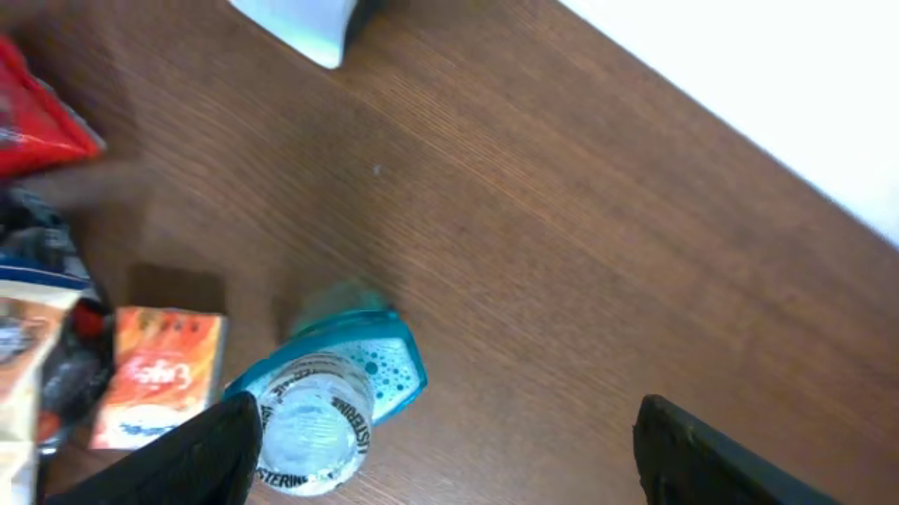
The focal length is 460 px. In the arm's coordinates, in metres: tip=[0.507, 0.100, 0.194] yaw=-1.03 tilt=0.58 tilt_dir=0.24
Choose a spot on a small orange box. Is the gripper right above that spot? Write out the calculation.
Small orange box: pixel (170, 341)
Spot straight below the gripper: (401, 360)
Offset right in the image ≈ -0.117 m
Offset up in the image ≈ 0.003 m
Image right, in the arm's axes = (cos(yaw), sin(yaw)) = (cos(-1.03), sin(-1.03)) = (0.515, -0.857)
Image up, in the arm's axes = (-sin(yaw), cos(yaw)) = (0.857, 0.515)
Move = offset right × image right + offset up × image up = -0.117 × (0.515, -0.857) + 0.003 × (0.857, 0.515) = (-0.058, 0.102) m
New position = tip + move = (0.507, 0.100) + (-0.058, 0.102) = (0.449, 0.202) m
Length of the move = √((-0.058)² + 0.102²) = 0.117 m
Lined up (within 0.02 m)? 0.117 ≥ 0.02, so no
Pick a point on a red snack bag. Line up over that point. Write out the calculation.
Red snack bag: pixel (48, 138)
Spot straight below the gripper: (401, 360)
Offset right in the image ≈ -0.185 m
Offset up in the image ≈ 0.111 m
Image right, in the arm's axes = (cos(yaw), sin(yaw)) = (cos(-1.03), sin(-1.03)) = (0.515, -0.857)
Image up, in the arm's axes = (-sin(yaw), cos(yaw)) = (0.857, 0.515)
Move = offset right × image right + offset up × image up = -0.185 × (0.515, -0.857) + 0.111 × (0.857, 0.515) = (0.000, 0.216) m
New position = tip + move = (0.507, 0.100) + (0.000, 0.216) = (0.507, 0.316) m
Length of the move = √(0.000² + 0.216²) = 0.216 m
Lined up before moving (within 0.02 m)? 0.216 ≥ 0.02, so no
